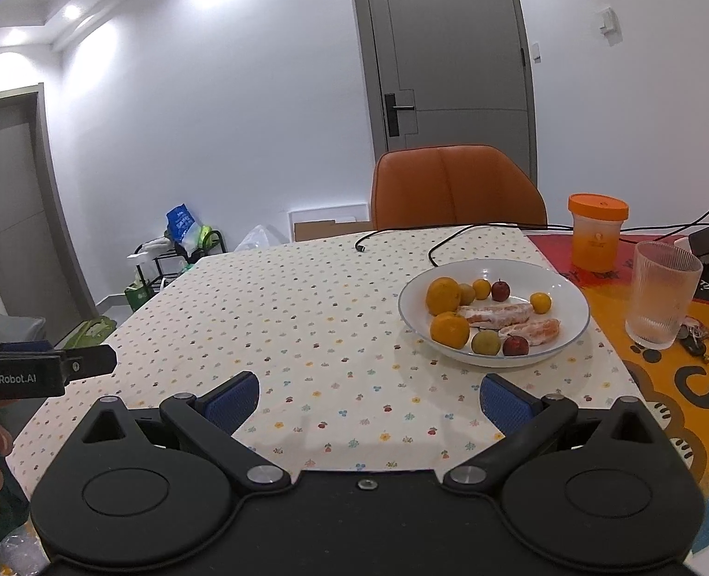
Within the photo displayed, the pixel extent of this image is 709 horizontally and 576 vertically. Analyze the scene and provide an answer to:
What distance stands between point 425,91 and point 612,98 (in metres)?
0.978

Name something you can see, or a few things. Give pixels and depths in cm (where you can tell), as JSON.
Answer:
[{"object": "orange chair", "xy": [458, 185], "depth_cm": 82.1}, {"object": "white bowl", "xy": [562, 282], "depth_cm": 34.9}, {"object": "orange-lidded jar", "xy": [596, 231], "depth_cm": 40.9}, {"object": "ribbed glass", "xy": [661, 294]}]

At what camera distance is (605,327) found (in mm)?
318

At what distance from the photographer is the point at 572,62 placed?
94.9 cm

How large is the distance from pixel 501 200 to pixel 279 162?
1344mm

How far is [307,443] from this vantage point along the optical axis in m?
0.251

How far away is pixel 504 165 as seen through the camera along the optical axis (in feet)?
2.615

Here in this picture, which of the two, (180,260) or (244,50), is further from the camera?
(180,260)

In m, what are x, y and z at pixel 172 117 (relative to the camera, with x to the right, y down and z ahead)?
(-1.116, -1.040, 1.719)

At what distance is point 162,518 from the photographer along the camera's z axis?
0.129ft

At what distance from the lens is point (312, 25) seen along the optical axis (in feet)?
4.705

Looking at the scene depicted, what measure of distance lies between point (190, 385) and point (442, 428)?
260 mm

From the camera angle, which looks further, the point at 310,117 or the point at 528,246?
the point at 310,117

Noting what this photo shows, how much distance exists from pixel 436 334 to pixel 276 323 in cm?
21.2

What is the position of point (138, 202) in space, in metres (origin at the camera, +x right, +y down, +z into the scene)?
(-1.476, -0.585, 1.982)

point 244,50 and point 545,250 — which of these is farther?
point 244,50

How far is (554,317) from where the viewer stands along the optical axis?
0.332 meters

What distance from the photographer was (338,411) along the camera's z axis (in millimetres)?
280
